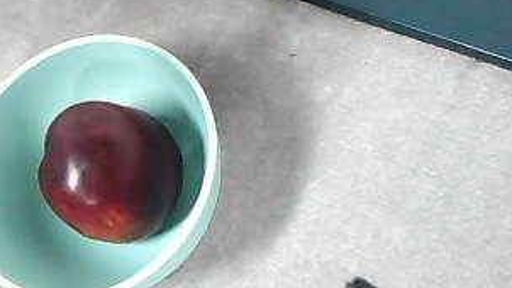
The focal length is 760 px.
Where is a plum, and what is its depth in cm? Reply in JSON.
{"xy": [109, 170], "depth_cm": 31.4}
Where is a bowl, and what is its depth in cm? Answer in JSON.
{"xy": [0, 202], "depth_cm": 35.2}
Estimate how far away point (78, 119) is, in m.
0.325
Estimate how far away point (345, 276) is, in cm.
31.8
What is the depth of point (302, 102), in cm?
35.5
